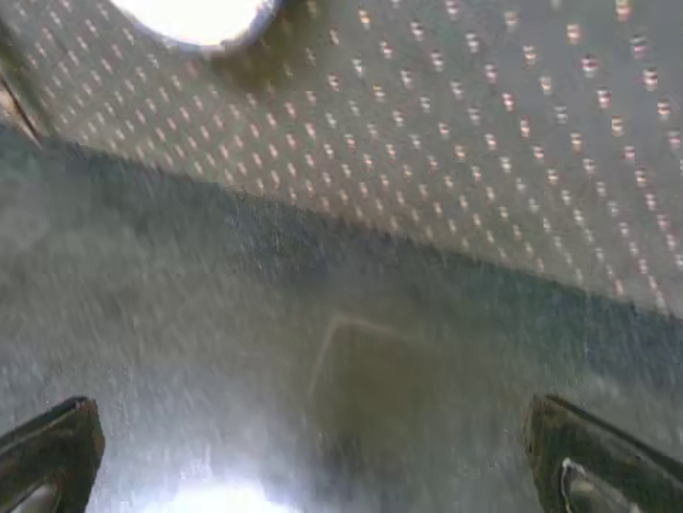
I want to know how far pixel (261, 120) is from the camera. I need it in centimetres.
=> The camera is 29.3 centimetres from pixel (261, 120).
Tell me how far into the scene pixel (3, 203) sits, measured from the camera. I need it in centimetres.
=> Depth: 35.9 centimetres.
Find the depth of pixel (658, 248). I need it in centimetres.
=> Close to 28.2 centimetres.
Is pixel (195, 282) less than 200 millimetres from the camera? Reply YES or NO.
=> NO
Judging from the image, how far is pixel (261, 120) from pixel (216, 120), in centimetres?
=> Somewhere around 3.4 centimetres.
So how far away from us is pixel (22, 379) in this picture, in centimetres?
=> Close to 30.1 centimetres.
